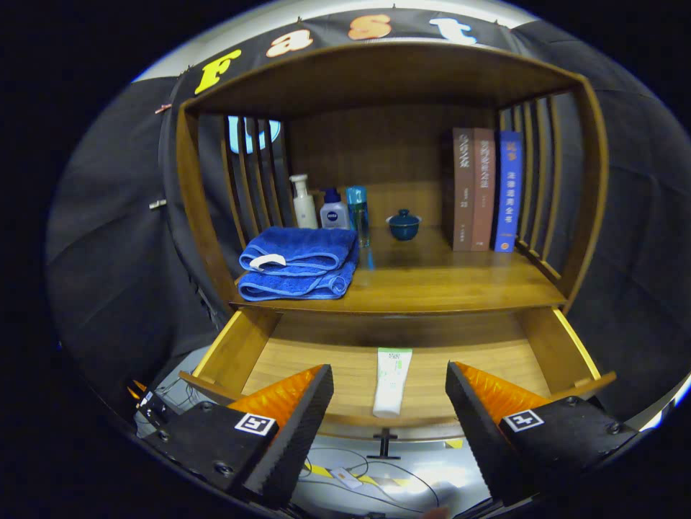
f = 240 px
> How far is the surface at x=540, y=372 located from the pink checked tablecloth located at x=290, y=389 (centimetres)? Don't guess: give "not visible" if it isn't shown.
not visible
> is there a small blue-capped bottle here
yes
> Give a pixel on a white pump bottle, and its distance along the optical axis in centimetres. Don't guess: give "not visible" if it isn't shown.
x=303, y=203, 47.4 centimetres
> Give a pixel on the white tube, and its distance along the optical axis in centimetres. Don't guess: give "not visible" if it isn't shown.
x=391, y=382, 29.1 centimetres
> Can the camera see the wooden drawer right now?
yes
